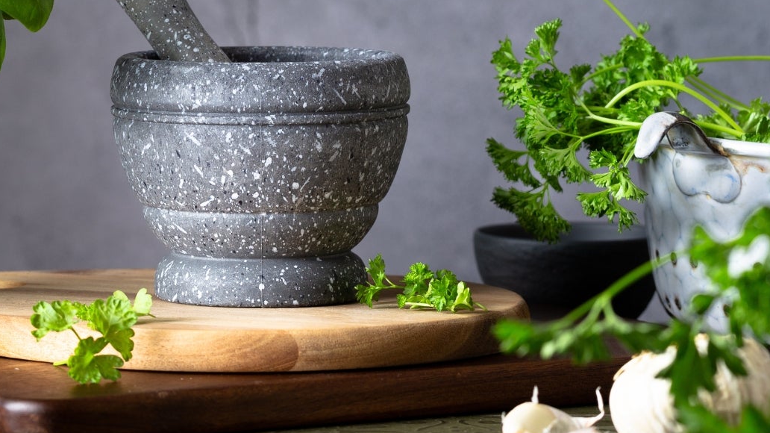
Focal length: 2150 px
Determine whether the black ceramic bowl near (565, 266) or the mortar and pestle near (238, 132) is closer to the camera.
mortar and pestle
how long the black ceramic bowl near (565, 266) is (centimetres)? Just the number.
8.0
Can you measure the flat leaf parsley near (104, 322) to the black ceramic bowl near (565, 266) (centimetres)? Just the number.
26.6
